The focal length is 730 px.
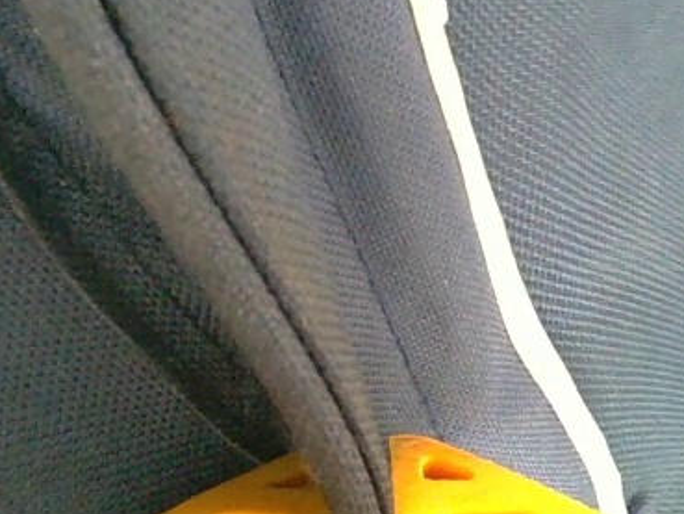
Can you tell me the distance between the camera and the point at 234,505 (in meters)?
0.076

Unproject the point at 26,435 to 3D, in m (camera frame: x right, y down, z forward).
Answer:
(-0.036, 0.020, 0.086)

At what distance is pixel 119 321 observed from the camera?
8.5 centimetres

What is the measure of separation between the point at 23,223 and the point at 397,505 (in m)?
0.050

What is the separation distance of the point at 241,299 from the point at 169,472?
0.036 m

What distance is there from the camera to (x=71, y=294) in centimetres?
8.2

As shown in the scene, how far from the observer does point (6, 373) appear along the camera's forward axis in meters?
0.083

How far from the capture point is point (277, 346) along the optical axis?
68mm

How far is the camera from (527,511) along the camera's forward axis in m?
0.072

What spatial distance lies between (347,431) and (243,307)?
0.017 meters

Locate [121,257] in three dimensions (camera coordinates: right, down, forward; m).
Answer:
(-0.025, 0.000, 0.082)

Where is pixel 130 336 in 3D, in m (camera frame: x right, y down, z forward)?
(-0.025, 0.009, 0.086)

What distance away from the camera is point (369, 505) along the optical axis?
76 mm

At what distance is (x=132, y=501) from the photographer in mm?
92

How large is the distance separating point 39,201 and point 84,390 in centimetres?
2.3

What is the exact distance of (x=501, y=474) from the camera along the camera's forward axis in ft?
0.267
